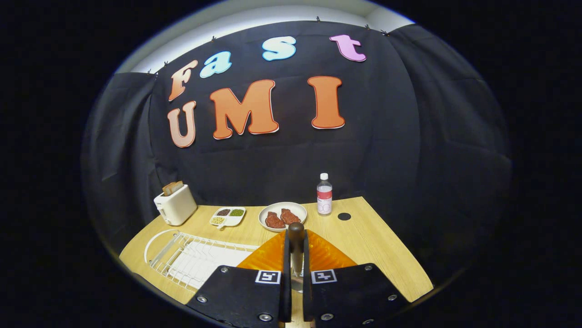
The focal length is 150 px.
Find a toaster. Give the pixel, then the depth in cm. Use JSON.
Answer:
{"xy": [175, 206], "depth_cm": 47.4}

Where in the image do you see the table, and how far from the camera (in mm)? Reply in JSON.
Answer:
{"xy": [373, 246], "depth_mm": 335}

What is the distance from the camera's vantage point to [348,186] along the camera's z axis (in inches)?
27.25

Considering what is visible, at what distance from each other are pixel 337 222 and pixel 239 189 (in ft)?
1.690

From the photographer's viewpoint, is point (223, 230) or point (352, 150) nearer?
point (223, 230)

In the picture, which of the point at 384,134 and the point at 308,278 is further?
the point at 384,134

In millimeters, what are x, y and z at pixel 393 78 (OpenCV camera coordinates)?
(521, -555, 502)

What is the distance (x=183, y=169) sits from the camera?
0.732m

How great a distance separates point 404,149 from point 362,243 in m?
0.573

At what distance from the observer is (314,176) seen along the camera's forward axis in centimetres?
68.3

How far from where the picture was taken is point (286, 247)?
3.96 inches

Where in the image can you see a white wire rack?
(191, 257)

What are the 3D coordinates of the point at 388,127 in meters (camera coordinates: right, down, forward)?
(0.449, -0.231, 0.589)

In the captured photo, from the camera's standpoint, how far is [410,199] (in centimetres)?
66.4

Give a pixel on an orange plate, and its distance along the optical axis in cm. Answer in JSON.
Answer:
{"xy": [324, 255], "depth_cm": 8.8}

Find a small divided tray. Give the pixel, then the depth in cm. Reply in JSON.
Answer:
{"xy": [228, 216], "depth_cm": 56.7}

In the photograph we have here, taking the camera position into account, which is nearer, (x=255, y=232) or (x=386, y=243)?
(x=386, y=243)

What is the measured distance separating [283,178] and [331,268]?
62.9cm

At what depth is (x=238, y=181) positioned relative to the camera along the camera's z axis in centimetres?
71.8

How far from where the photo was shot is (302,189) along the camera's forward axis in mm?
704

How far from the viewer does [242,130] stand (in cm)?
64.0

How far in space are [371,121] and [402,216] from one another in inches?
26.10

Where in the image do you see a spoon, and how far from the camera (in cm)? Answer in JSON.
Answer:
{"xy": [296, 248], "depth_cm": 11.1}
